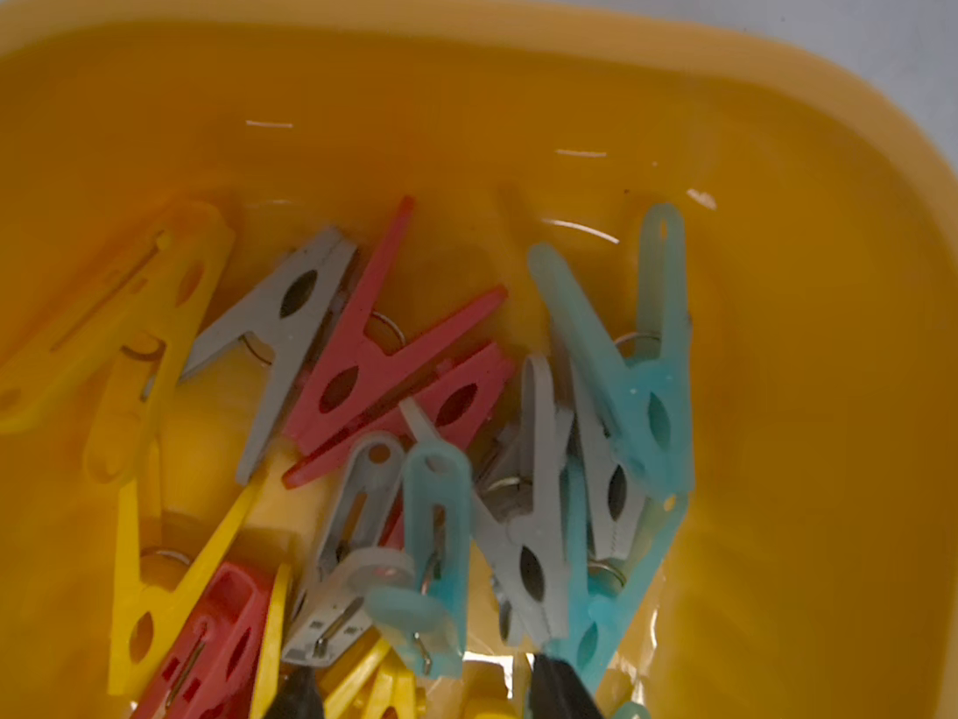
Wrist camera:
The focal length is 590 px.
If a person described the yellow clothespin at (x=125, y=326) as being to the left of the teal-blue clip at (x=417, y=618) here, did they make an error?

no

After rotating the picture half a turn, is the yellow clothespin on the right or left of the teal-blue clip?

right

